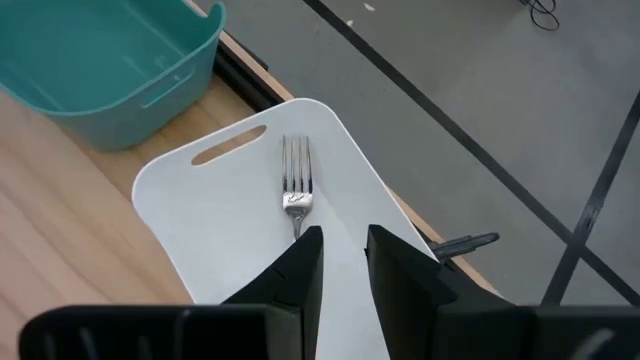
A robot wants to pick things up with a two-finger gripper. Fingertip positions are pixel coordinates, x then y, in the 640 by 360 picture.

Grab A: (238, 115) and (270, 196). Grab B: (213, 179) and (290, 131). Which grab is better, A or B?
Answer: A

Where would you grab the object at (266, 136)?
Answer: [[239, 118], [284, 218]]

